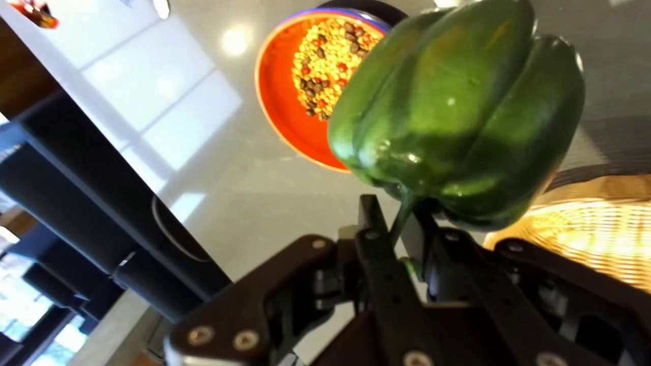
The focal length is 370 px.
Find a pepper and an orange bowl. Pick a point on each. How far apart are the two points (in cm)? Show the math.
Pepper: at (455, 117), depth ≈ 11.8 cm
Orange bowl: at (301, 130), depth ≈ 34.5 cm
Gap in the image plane ≈ 6.9 cm
Depth gap = 34.5 - 11.8 = 22.7 cm
Straight-line distance = sqrt(gap in the image plane^2 + depth gap^2) = sqrt(6.9^2 + 22.7^2) = 23.7 cm
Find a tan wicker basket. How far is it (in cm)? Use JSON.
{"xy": [586, 221], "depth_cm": 31.9}
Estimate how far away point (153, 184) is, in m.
0.65
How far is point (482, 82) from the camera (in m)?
0.12
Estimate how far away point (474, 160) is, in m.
0.12
